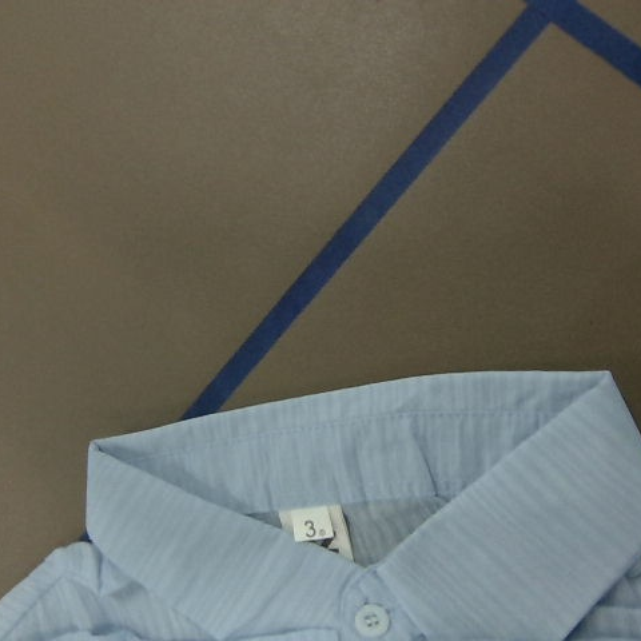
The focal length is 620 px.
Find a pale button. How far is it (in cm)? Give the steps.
Position in the image: (370, 620)
Edge pixels: (355, 620), (389, 620)
Size in pixels = 389 − 355 = 34 px
Real size ≈ 1.2 cm
Distance = focal length × real size ÷ size in pixels = 620 × 1.2 ÷ 34 = 21.9 cm
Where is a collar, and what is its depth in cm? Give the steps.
Position in the image: (537, 457)
Edge pixels: (375, 383), (375, 601)
Size in pixels = 601 − 383 = 218 px
Real size ≈ 7.9 cm
Distance = focal length × real size ÷ size in pixels = 620 × 7.9 ÷ 218 = 22.5 cm
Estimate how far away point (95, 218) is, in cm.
26.3
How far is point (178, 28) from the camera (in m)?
0.25
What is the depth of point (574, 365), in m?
0.21
